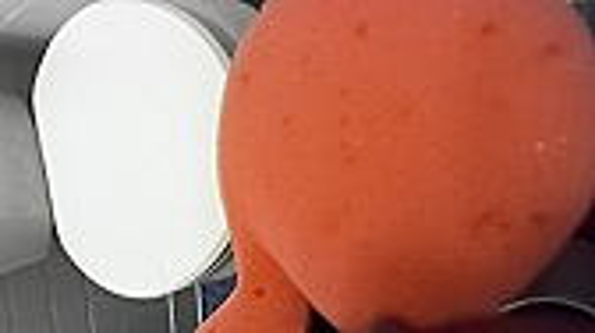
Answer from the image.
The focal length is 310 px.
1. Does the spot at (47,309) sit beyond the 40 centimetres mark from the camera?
yes
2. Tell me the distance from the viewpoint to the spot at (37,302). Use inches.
29.7 inches
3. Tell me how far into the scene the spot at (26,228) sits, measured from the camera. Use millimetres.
573 millimetres
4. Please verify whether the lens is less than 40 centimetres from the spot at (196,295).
no
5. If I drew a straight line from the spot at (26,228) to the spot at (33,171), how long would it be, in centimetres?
10.7 centimetres
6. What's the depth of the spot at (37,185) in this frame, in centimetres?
57.5 centimetres
